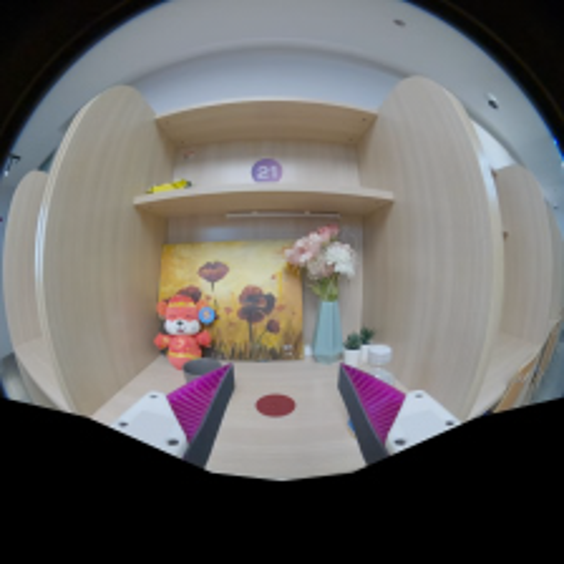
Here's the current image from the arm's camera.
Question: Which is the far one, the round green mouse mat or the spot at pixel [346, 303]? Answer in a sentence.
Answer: I don't see any round green mouse mat in this image.

Question: Locate a desk and estimate the distance from the camera (centimeters).
Answer: [278, 434], 34 centimetres

Question: Where in the image do you see the stuffed toy, and how far from the camera (in centimeters)?
Answer: [182, 328], 58 centimetres

Question: what depth is the flower vase at
No need to be exact. Answer in a sentence.
Answer: The camera is 65 centimetres from the flower vase.

